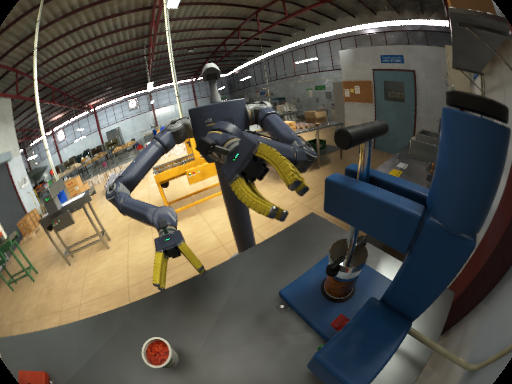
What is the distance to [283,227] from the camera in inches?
80.11

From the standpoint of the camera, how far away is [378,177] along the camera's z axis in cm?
26.1

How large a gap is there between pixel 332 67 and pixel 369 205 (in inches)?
383.07

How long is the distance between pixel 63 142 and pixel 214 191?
17196 mm

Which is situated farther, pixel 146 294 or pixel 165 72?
pixel 165 72

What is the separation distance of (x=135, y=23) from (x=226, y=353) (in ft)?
26.061

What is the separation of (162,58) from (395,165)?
36.734 feet

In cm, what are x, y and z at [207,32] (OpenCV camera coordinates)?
(-224.0, -736.8, 602.6)

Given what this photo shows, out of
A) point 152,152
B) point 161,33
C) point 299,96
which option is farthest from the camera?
point 299,96

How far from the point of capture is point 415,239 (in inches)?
6.86

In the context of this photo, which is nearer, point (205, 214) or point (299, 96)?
point (205, 214)

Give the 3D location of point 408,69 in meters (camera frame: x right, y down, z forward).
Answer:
(3.324, -2.670, 2.367)

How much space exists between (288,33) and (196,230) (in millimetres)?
10798

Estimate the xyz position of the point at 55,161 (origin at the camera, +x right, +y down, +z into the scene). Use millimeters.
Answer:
(-17342, -2638, 8859)

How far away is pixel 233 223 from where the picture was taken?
120.1cm

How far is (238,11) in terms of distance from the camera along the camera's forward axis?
15.126ft

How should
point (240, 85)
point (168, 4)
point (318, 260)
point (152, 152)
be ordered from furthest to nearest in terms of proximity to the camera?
point (240, 85) → point (168, 4) → point (152, 152) → point (318, 260)

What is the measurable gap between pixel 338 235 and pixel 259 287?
356 millimetres

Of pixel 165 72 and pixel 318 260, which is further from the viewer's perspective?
pixel 165 72

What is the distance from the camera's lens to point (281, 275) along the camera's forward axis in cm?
53.3

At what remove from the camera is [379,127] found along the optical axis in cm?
23.4

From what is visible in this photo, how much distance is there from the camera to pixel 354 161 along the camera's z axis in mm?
3471

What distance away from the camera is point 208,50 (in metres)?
8.266
